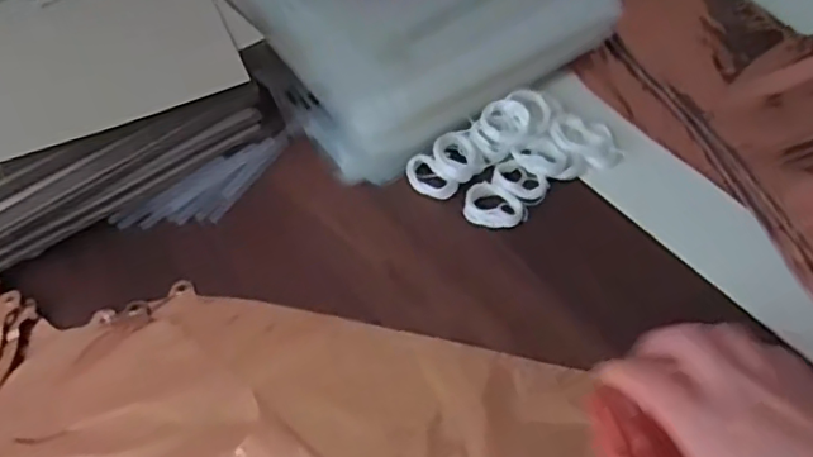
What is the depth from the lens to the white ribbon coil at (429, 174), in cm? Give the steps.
Edges: (410, 159), (451, 197)
Real span parallel to the image plane ~ 3.6 cm
Span in the image = sqrt((451 - 410)**2 + (197 - 159)**2) = 56 px
Focal length ~ 730 px
Distance = focal length * real span / span in the image = 730 * 3.6 / 56 = 46.9 cm
